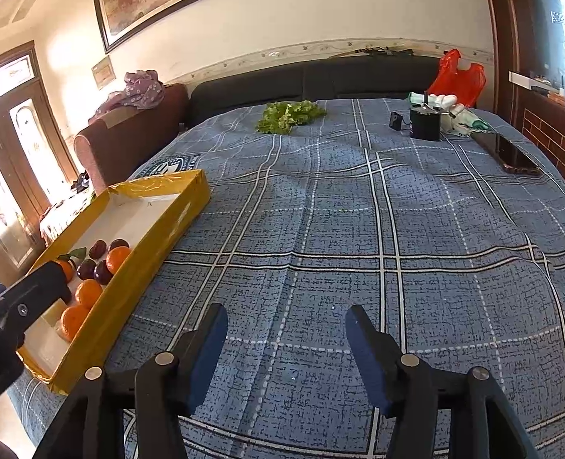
1. small black box visible? Return JSON.
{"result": true}
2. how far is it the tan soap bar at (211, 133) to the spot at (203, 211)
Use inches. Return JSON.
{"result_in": null}
3. Say the depth of the spot at (413, 72). Use inches. Return JSON.
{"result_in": 44.1}
4. Find the red plastic bag and give the pixel. Return JSON.
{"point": [458, 74]}
